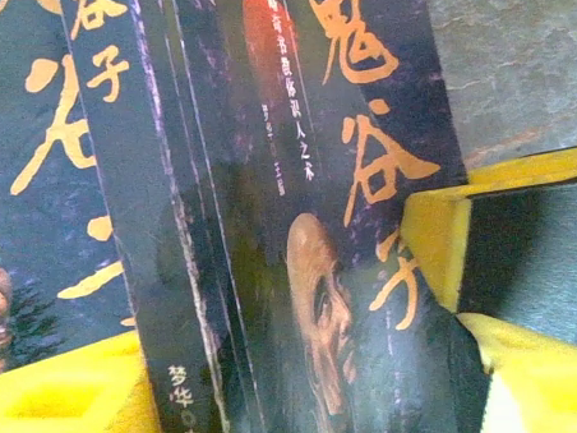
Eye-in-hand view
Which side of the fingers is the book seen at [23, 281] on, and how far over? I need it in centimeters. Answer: 7.4 cm left.
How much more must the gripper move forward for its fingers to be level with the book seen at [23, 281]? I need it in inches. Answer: About 1.0 in.
